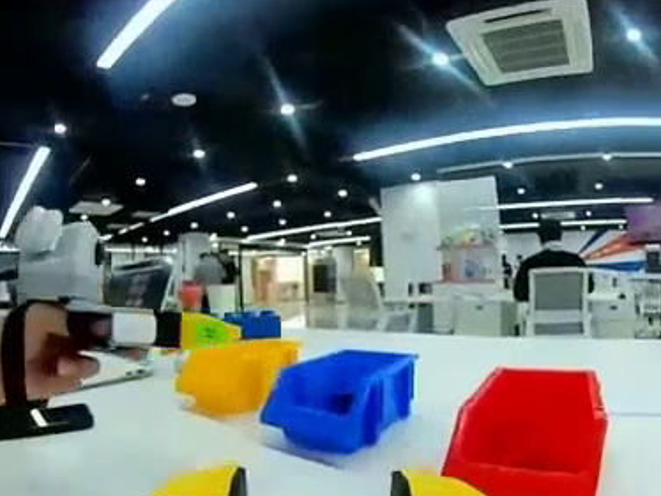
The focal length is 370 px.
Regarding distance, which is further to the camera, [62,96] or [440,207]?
[440,207]

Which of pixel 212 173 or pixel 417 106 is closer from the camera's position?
pixel 417 106

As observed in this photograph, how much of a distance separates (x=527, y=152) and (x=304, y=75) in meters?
3.16

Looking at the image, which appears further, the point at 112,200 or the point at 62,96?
the point at 112,200

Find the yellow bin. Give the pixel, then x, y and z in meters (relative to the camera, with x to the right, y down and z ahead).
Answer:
[234,375], at (-0.127, 0.166, 0.458)

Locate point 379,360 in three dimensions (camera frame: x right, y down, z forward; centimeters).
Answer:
(6.5, 14.8, 47.3)

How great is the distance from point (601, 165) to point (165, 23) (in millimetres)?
5406

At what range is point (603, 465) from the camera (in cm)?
23.0

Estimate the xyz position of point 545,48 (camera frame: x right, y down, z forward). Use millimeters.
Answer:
(1445, -1408, 1961)

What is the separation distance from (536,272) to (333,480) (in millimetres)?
2452

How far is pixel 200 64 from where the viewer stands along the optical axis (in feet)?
8.84

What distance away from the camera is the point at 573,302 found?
2187 millimetres

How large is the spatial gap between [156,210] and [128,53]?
3086mm

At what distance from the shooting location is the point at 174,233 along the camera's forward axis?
17.121ft

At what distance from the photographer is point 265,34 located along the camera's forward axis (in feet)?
7.98

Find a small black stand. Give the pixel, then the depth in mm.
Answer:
(34, 420), 322 mm

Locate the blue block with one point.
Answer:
(258, 323)

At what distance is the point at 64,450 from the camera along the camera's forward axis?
284 mm

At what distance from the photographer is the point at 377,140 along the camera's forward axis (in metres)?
4.28

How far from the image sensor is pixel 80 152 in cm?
365.6
